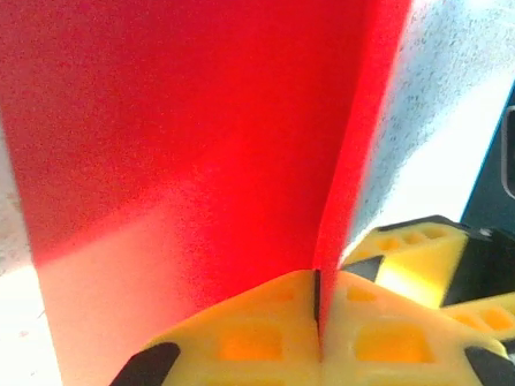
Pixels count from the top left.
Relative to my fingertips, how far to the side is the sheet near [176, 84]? Roughly 2.9 centimeters left.
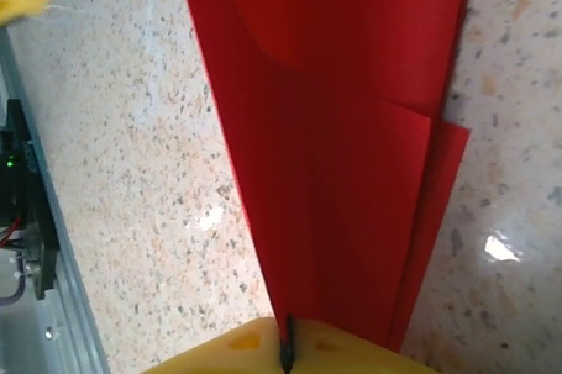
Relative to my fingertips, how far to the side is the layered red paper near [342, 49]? Roughly 1.0 centimeters right.
